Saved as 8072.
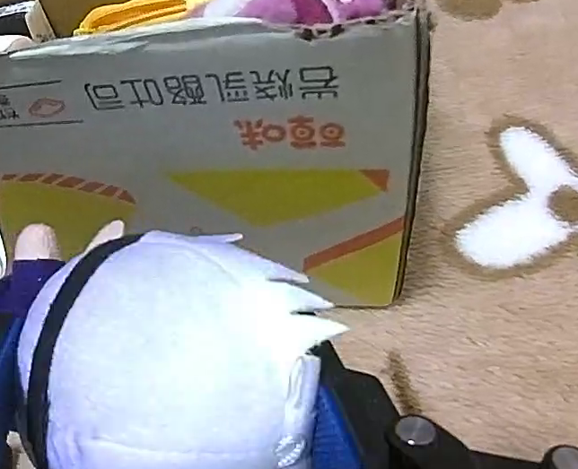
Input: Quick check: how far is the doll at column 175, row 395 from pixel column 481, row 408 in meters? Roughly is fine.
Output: I get 0.11 m.
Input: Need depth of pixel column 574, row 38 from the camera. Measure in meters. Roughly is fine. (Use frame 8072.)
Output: Looks like 0.25 m.
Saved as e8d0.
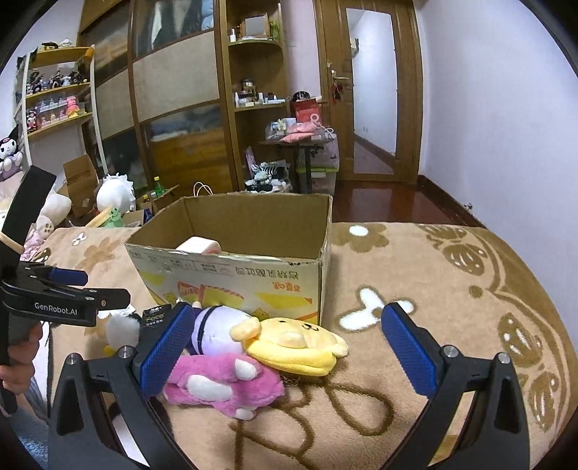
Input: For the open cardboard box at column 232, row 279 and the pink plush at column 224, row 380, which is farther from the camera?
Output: The open cardboard box.
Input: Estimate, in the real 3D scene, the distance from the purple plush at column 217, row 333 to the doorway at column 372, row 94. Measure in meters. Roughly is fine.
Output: Roughly 2.00 m in a straight line.
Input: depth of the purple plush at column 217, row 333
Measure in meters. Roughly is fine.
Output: Estimated at 0.19 m.
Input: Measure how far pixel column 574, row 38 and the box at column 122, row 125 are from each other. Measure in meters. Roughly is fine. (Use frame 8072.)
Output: That's roughly 0.24 m.
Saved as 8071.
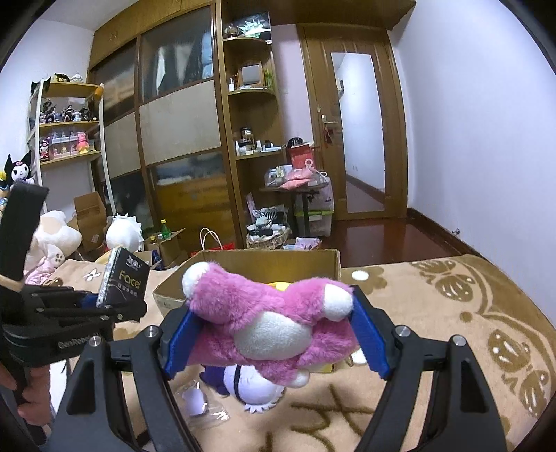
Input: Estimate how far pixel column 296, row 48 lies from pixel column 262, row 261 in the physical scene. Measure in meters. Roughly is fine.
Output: Close to 2.04 m.
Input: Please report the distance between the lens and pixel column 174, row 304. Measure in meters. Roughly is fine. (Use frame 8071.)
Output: Its depth is about 0.24 m.
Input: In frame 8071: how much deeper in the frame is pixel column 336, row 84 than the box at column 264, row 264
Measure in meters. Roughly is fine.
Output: Roughly 1.19 m farther from the camera.
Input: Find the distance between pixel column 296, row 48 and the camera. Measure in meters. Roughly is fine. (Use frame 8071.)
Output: Somewhere near 1.43 m.
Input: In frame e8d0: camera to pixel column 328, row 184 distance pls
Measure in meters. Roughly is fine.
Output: I'd say 1.55 m.
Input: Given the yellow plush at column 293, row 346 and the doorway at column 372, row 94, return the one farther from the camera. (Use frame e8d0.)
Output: the doorway
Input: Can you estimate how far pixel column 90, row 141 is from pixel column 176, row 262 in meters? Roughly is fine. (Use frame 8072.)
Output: They're about 0.05 m apart.
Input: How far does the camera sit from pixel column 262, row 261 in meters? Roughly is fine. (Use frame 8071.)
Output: Around 0.35 m.
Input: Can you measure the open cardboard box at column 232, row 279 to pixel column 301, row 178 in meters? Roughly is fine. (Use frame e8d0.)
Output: Approximately 1.39 m.
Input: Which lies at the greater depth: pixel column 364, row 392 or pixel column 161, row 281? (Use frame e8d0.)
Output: I think pixel column 161, row 281.
